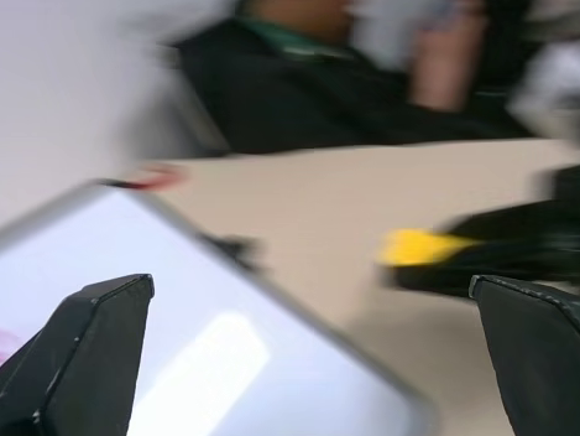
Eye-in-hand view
**Question:** the depth at the spot at (301, 57), in centimeters? Roughly is fine. Answer in a sentence.
**Answer:** The distance from the camera to the spot at (301, 57) is 85cm.

**Question:** Looking at this photo, what's the depth of the spot at (534, 413), in centimeters? Roughly is fine. Answer in a sentence.
**Answer:** From the viewpoint of this photo, the spot at (534, 413) is 8cm away.

**Question:** how far away is the spot at (93, 353) from the camera in this shot
(Unit: centimeters) Roughly is fine. Answer in a sentence.
**Answer:** In camera coordinates, the spot at (93, 353) has a depth of 7cm.

